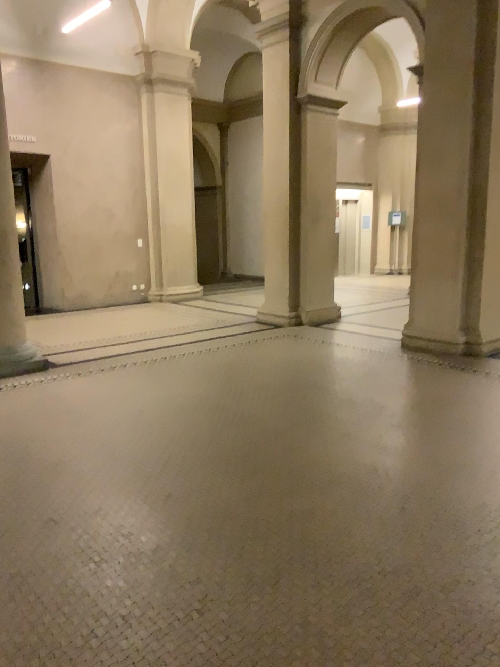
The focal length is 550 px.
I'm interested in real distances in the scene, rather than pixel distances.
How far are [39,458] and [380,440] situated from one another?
218 cm

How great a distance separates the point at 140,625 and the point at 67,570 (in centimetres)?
48

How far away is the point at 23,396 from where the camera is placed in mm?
4633

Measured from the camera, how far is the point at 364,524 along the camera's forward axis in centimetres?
265

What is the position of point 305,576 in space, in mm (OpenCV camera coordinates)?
(229, 1026, 2281)

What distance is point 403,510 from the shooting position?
276cm

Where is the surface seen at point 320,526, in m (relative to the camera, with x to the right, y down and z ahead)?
(0.34, 0.95, 2.64)

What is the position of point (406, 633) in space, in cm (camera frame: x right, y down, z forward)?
(56, 109, 196)

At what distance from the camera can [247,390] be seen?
476 cm

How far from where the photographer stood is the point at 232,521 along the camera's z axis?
270 centimetres

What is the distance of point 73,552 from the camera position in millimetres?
2449

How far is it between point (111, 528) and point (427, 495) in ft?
5.29

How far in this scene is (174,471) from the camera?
3.25 m

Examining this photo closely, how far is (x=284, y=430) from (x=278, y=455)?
0.44 m

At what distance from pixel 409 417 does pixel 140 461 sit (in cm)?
196

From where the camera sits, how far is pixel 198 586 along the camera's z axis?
7.31 feet

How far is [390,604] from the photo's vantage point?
2105mm
